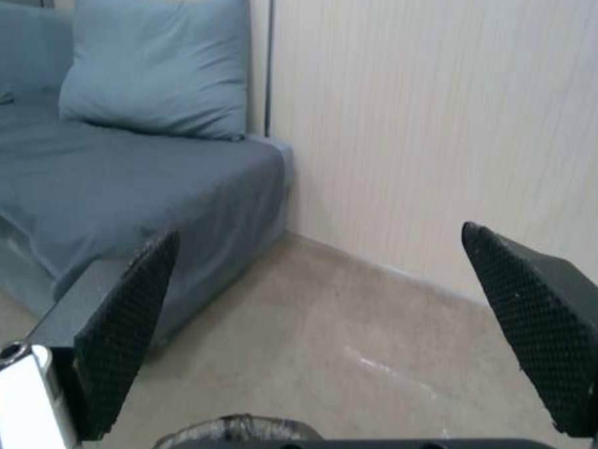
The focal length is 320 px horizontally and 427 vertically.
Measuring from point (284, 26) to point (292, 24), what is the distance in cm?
3.4

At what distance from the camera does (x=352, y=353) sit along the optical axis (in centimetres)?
87.7

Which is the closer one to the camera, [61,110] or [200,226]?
[200,226]

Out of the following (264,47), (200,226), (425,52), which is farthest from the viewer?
(264,47)

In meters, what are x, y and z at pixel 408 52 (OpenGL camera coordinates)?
(0.346, 0.407, -1.025)

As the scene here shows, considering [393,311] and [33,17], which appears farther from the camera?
[33,17]

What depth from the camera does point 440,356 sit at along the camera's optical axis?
0.901 m

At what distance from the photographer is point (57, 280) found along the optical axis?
1.849ft

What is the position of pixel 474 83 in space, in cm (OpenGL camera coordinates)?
(52.1, 31.4, -96.5)

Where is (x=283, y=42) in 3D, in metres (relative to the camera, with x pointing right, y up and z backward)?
(-0.056, 0.507, -1.207)

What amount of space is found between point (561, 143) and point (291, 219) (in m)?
0.915

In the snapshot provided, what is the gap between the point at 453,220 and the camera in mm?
1089

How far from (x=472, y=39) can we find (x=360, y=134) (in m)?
0.391

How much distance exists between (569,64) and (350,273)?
2.510ft

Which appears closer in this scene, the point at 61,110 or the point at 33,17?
the point at 61,110

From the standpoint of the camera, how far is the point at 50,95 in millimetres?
1429

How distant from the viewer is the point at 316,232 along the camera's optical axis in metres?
1.345

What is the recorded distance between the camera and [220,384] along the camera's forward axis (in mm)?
756

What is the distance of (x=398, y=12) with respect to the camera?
1010 millimetres

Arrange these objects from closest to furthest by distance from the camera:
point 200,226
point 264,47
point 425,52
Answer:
1. point 200,226
2. point 425,52
3. point 264,47

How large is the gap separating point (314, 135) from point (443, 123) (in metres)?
0.453

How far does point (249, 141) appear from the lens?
47.97 inches

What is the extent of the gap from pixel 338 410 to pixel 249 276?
49.8cm
